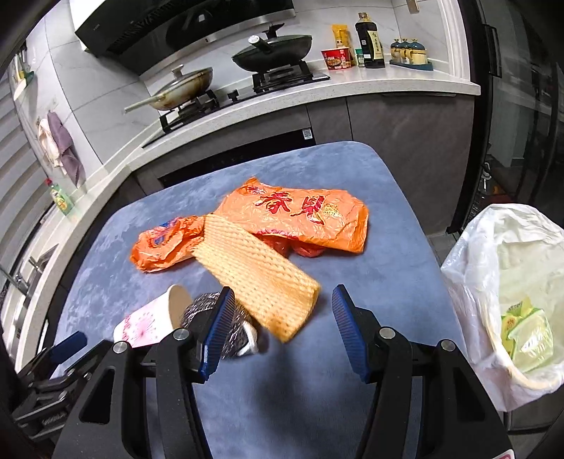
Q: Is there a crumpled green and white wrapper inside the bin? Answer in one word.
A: Yes
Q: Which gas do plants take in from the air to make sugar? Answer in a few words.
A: Carbon dioxide
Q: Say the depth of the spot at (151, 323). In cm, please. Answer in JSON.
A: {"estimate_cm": 15.3}
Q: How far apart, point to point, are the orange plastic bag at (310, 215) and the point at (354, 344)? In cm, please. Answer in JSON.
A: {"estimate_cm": 13.6}
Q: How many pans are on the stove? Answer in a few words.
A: Two pans
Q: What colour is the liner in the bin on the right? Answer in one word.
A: White
